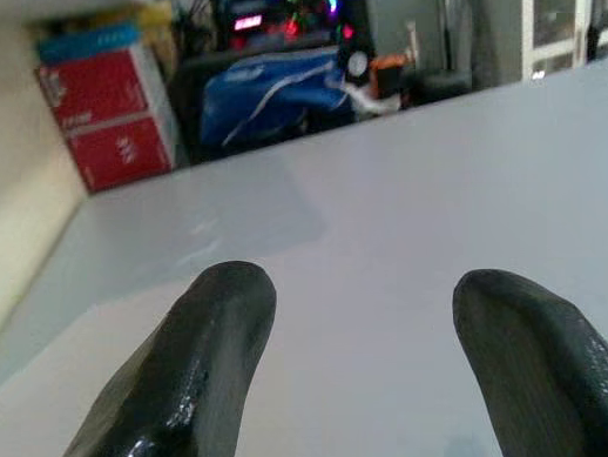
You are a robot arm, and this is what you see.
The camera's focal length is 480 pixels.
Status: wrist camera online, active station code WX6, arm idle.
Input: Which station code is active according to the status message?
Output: The active station code is WX6.
Input: I want to know how far the blue bag seen at (281, 91) is from the camera. Roughly is fine. Use a full sentence.
Output: Relative to the camera, the blue bag seen at (281, 91) sits at a depth of 0.87 meters.
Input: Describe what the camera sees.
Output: Two dark gripper fingers reach over a wide, pale surface that is mostly bare. Beyond it are red boxes stacked at the left, a bulky blue item, and a cluttered background with some glowing lights.
Input: Determine whether the spot at pixel (254, 154) is positioned farther from the camera than the spot at pixel (59, 307).
Output: Yes
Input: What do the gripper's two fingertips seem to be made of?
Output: They seem to be made of dark rubber or plastic.
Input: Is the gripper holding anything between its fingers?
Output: No, it's empty.
